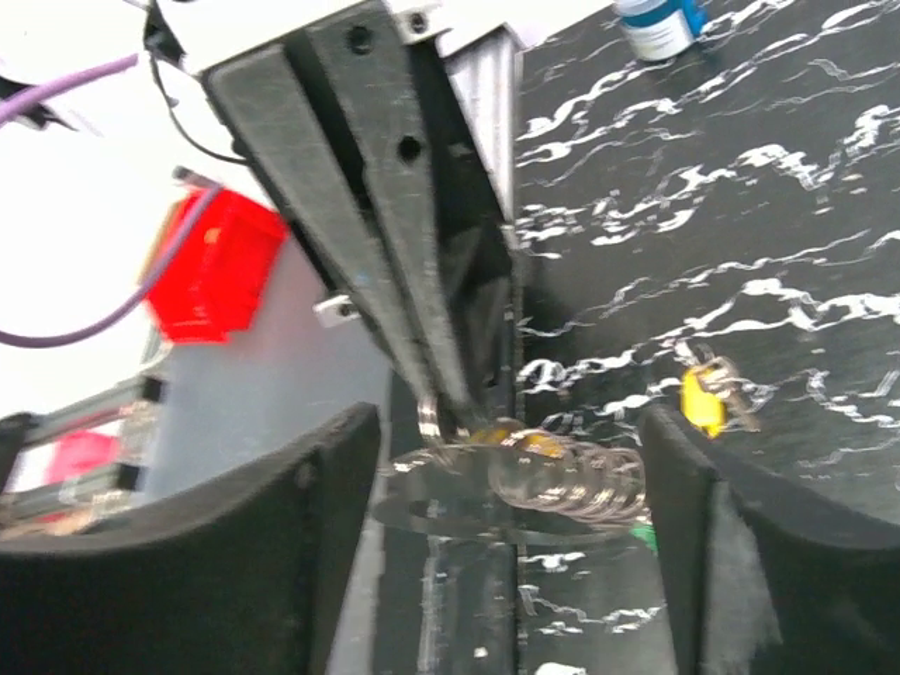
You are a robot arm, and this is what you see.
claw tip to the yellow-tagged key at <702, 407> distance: 25.8 cm
